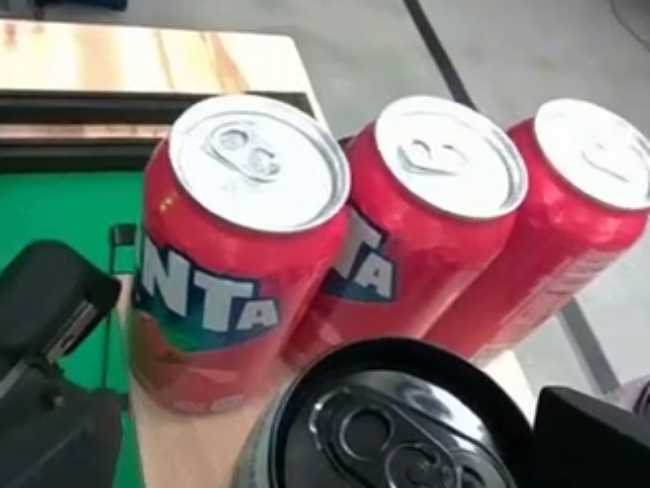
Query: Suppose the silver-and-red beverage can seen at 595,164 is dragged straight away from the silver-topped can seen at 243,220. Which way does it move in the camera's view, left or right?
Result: Right.
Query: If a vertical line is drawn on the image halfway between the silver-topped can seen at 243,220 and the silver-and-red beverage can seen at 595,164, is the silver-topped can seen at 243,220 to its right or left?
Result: Left.
